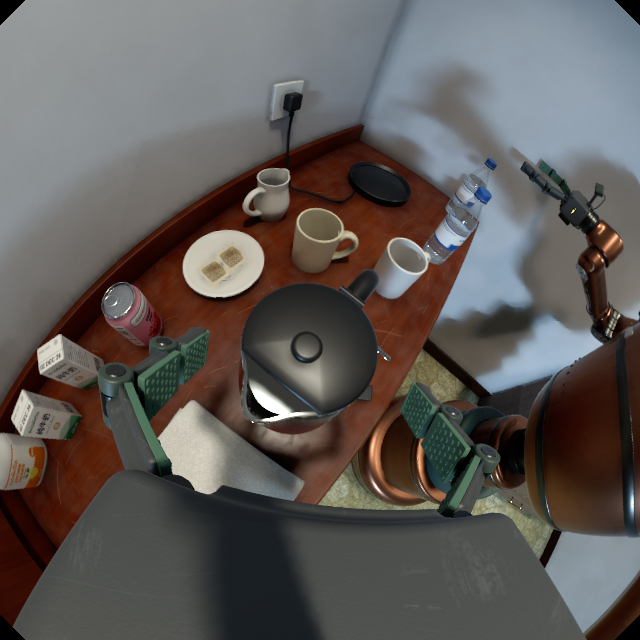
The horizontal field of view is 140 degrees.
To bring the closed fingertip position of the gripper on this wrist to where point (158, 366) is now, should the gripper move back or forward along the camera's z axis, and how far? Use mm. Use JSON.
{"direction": "back", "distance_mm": 69}

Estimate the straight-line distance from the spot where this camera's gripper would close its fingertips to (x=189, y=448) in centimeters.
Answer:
26.0

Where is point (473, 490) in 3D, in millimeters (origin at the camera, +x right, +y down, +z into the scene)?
(62, 69, 77)

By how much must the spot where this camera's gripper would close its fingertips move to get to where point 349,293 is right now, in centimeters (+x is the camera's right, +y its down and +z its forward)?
(3.4, -6.1, 7.5)

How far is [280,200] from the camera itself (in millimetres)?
464

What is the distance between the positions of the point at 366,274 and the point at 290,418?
6.39 inches

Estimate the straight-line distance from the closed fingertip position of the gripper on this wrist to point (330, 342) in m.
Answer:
0.051

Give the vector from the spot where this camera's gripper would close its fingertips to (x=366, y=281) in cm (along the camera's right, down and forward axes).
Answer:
(5.4, -7.6, 9.8)

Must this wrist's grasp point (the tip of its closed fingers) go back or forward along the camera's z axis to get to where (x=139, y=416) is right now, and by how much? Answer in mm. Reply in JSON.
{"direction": "back", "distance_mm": 100}

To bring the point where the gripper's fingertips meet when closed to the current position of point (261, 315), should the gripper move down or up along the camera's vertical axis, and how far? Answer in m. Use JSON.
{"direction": "up", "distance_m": 0.040}

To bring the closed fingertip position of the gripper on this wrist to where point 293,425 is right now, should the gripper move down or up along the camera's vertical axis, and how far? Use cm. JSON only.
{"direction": "down", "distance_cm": 7.2}

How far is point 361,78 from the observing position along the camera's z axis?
19.80 inches

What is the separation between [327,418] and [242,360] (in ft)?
0.315

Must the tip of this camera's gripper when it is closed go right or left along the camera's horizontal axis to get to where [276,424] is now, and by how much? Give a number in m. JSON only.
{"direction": "left", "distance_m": 0.041}

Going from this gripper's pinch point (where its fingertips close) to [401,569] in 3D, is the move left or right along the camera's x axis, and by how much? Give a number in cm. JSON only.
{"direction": "right", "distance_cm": 2.0}

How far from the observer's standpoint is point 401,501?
2.823 feet

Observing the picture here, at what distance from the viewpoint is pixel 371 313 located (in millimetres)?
476

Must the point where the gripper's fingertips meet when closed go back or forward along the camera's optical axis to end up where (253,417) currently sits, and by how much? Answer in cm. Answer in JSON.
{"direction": "forward", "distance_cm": 2.1}

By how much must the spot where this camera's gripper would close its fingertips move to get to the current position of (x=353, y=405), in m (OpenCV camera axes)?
(0.060, 0.101, 0.235)
